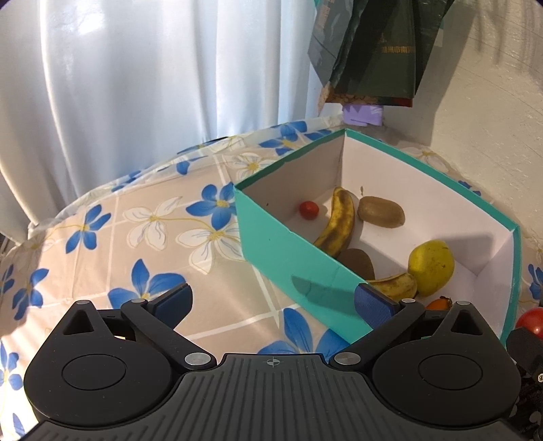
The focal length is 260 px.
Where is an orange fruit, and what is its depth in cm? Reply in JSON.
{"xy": [439, 302], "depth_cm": 22.6}
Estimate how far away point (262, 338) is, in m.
0.247
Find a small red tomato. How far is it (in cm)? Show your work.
Pixel: (308, 209)
Opposite edges: (298, 210), (319, 210)
Apparent span = 319 − 298 = 21 px
Real span ≈ 3.0 cm
Distance from the camera = focal length × real span ÷ apparent span = 260 × 3.0 ÷ 21 = 37.1 cm
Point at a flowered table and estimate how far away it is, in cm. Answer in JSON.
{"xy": [119, 237], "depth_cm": 34.2}
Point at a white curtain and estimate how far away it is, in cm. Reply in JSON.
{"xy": [153, 68], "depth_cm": 38.0}
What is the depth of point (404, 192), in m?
0.326
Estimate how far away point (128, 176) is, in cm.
46.8
